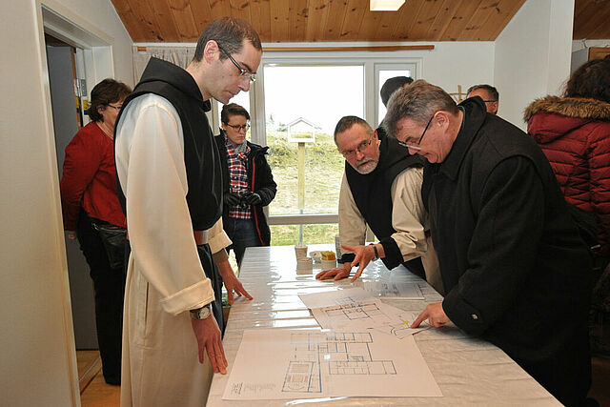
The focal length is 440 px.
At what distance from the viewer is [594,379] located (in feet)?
8.18

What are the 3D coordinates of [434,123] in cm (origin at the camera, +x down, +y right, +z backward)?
(-25, 41, -139)

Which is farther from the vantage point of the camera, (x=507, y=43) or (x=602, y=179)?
(x=507, y=43)

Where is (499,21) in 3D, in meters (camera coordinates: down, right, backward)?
(-1.59, 1.70, -3.85)

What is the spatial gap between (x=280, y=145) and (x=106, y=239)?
7.01 ft

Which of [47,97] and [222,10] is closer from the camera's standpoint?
[47,97]

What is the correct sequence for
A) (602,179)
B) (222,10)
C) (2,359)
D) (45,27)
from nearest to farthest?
(2,359)
(602,179)
(45,27)
(222,10)

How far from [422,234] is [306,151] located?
2609 millimetres

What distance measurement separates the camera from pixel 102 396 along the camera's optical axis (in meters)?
2.53

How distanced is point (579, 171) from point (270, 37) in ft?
9.06

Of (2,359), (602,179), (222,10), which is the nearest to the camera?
(2,359)

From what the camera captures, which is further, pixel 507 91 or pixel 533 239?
pixel 507 91

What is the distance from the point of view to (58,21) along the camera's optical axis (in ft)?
8.05

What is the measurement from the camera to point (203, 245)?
146 centimetres

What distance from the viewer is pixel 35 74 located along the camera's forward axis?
195cm

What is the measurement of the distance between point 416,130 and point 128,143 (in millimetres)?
871

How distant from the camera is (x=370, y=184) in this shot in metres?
2.04

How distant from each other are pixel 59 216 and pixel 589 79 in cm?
249

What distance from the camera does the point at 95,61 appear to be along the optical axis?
317 cm

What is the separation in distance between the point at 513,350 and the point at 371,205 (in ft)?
3.12

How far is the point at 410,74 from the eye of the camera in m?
4.16

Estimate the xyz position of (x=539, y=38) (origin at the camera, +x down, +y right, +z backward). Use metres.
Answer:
(-1.30, 1.85, -3.48)

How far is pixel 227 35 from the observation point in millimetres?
1304
